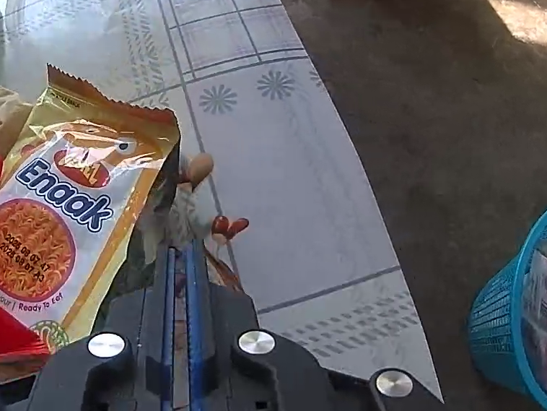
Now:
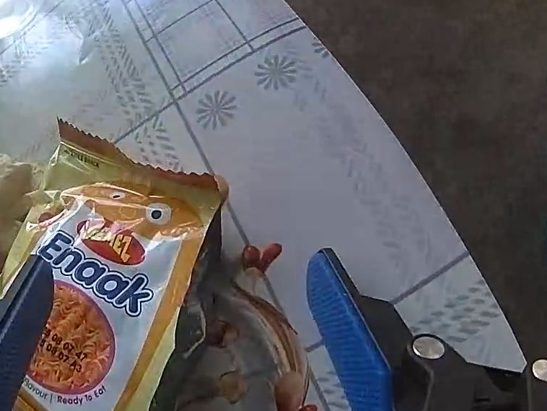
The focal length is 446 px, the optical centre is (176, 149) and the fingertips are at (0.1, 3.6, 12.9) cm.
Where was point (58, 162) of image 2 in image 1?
[44, 102]
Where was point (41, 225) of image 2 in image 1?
[23, 154]
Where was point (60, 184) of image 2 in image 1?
[45, 121]
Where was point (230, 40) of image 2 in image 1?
[243, 48]
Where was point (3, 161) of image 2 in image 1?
[14, 98]
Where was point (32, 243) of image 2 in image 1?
[14, 169]
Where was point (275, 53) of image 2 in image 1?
[278, 70]
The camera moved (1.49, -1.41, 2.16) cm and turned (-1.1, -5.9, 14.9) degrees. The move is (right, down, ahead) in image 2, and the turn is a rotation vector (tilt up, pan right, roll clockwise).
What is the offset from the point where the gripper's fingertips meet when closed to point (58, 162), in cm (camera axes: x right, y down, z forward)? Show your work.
Same point in image 1: (44, 102)
Lens distortion: small
Without the rotation = (44, 102) rotated by (1.1, 5.9, -14.9) degrees = (84, 124)
Parallax in y = 124 − 162 = -38 px
Pixels from centre = 124 − 149 = -25 px
Depth = (focal length × move down − pixels from centre × move ahead) ÷ parallax = (446 × (-1.41) − (-25) × 2.16) ÷ (-38) = (-628.86 − (-54)) ÷ (-38) = -574.86 ÷ (-38) = 15.1 cm
Right of the camera = (x − centre x) × depth ÷ focal length = (58 − 176) × 15.1 ÷ 446 = -4.0 cm
Down from the camera = (y − centre y) × depth ÷ focal length = (162 − 149) × 15.1 ÷ 446 = 0.4 cm
From the fingertips = (right, down, depth) − fingertips = (-4.0, 0.4, 15.1) − (0.1, 3.6, 12.9) = (-4.1, -3.2, 2.2) cm
Between the fingers? no
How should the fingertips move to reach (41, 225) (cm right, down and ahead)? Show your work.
Same point in image 1: (23, 154)
Lens distortion: small
Without the rotation = (23, 154) rotated by (1.1, 5.9, -14.9) degrees = (77, 178)
Parallax in y = 178 − 225 = -47 px
Pixels from centre = 178 − 149 = 29 px
Depth = (focal length × move down − pixels from centre × move ahead) ÷ parallax = (446 × (-1.41) − 29 × 2.16) ÷ (-47) = (-628.86 − 62.64) ÷ (-47) = -691.5 ÷ (-47) = 14.7 cm
Right of the camera ≈ -4.6 cm
Down from the camera ≈ 2.6 cm
From the fingertips = (right, down, depth) − fingertips = (-4.6, 2.6, 14.7) − (0.1, 3.6, 12.9) = (-4.7, -1.0, 1.8) cm
Between the fingers? no
